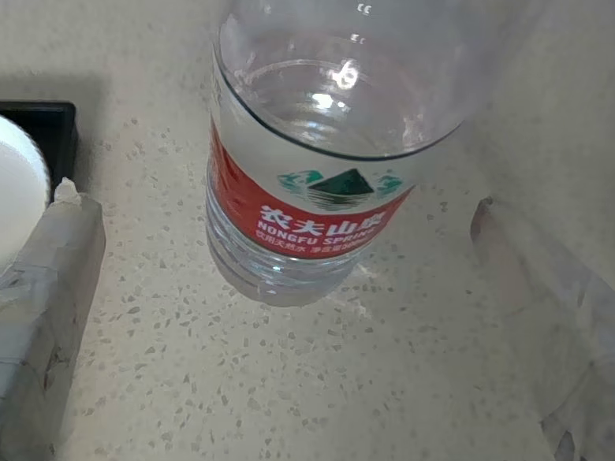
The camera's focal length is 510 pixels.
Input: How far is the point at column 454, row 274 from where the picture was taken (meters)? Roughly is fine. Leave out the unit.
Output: 0.22
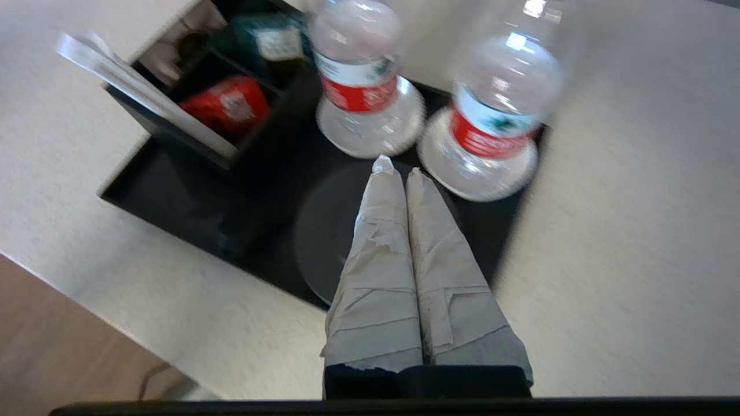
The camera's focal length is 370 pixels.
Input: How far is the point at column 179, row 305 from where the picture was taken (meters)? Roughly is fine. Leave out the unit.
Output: 0.31
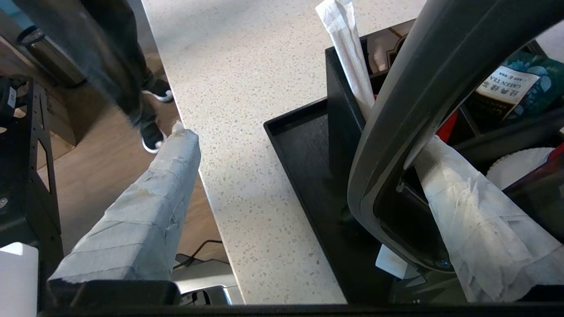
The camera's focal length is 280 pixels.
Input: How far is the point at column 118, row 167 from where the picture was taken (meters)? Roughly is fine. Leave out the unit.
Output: 1.34
